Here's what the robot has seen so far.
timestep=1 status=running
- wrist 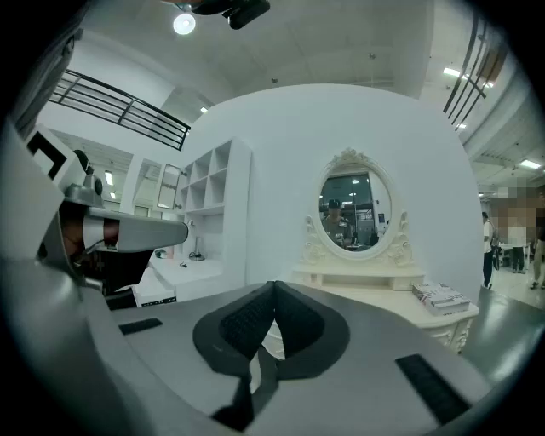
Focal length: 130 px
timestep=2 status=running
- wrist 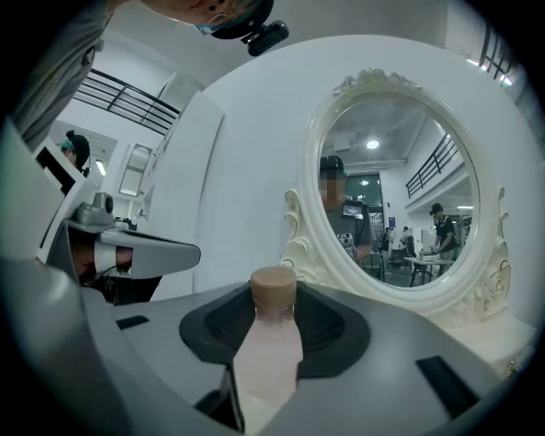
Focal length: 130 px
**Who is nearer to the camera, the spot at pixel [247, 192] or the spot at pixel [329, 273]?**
The spot at pixel [329, 273].

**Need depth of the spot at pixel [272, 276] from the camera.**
Approximately 92 millimeters.

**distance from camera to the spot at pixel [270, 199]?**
Approximately 403 millimeters.

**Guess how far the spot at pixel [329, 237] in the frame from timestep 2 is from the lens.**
Approximately 252 millimeters.

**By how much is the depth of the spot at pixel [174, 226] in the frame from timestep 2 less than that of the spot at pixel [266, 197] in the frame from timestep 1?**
520 millimeters.

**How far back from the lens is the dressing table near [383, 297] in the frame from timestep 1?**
Approximately 429 millimeters.

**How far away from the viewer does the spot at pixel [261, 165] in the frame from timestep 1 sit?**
Approximately 1124 millimeters.

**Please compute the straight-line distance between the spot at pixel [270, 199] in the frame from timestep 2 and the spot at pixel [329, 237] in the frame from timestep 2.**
Approximately 219 millimeters.

